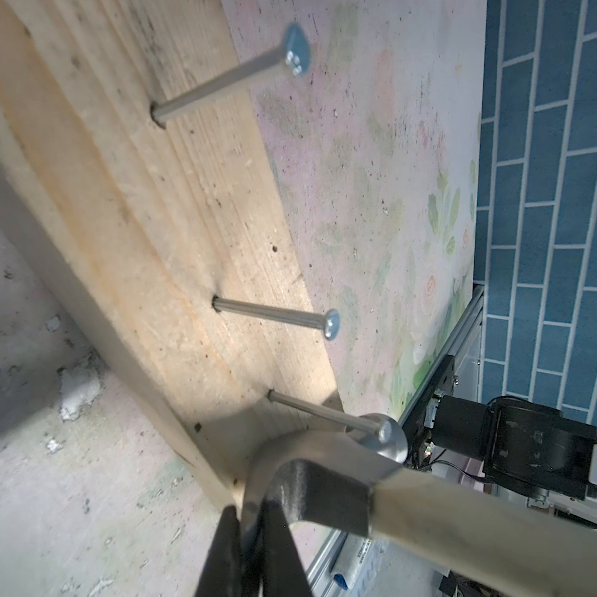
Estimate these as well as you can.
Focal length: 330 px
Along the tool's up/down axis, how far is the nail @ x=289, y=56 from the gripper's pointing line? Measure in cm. up 10.0
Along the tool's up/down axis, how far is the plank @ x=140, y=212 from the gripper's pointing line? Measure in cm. up 7.1
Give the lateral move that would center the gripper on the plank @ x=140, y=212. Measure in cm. left 3.0
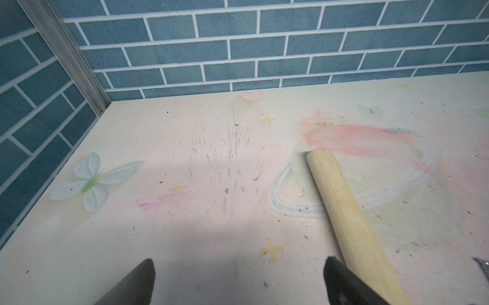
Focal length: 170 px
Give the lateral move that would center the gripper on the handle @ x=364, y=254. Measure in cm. right 10.9
